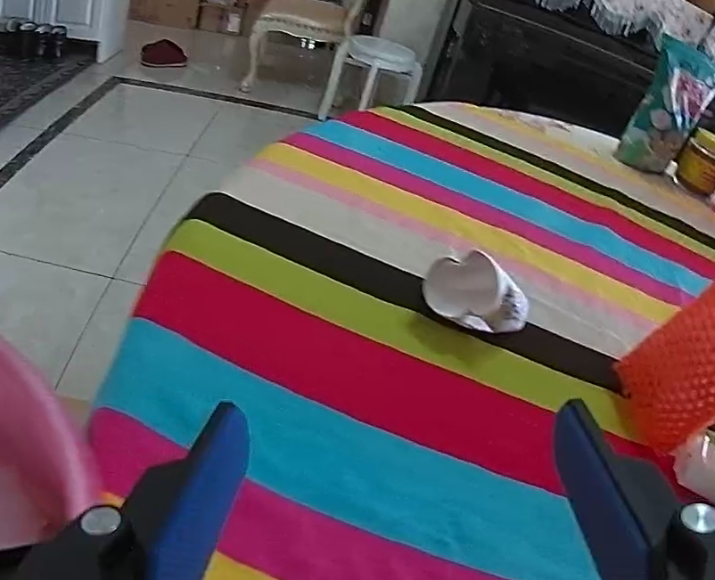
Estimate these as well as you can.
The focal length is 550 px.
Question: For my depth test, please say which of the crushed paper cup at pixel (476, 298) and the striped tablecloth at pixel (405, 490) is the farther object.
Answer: the crushed paper cup

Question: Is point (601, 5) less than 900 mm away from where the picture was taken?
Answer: no

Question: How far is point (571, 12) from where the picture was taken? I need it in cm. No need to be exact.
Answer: 215 cm

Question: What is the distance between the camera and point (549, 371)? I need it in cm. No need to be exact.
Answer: 37 cm

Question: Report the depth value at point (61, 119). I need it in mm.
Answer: 2069 mm

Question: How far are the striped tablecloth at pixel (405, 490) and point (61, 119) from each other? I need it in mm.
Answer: 2385 mm

